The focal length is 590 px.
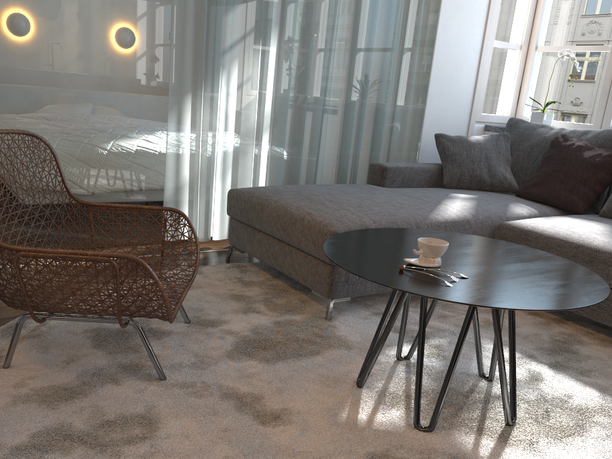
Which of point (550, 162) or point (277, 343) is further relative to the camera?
point (550, 162)

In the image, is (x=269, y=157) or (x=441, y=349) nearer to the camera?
(x=441, y=349)

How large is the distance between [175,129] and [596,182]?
2.26 metres

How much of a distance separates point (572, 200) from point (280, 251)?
1647 millimetres

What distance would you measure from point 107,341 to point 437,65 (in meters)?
2.93

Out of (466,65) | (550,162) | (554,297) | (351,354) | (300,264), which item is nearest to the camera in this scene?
(554,297)

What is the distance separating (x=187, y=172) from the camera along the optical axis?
10.6ft

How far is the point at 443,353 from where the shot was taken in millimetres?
2283

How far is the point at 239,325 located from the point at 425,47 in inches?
97.0

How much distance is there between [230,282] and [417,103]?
1.95m

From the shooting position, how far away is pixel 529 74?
4.52 m

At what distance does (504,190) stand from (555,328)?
1191 mm

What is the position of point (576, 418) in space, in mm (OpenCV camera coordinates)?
(867, 605, 1882)

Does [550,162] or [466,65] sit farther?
[466,65]

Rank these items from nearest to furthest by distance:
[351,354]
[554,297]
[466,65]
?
[554,297], [351,354], [466,65]

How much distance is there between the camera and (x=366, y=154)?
3.90 metres

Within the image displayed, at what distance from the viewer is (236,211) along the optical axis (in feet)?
10.1

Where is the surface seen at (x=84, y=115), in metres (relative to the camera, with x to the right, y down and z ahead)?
(-1.06, -0.54, 2.87)

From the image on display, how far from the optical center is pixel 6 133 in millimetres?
2047

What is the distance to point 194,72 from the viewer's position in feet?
10.3

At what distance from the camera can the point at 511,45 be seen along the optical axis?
4433 mm

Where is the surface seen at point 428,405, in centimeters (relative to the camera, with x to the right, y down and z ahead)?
(39, 56, 186)

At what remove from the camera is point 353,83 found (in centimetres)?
372
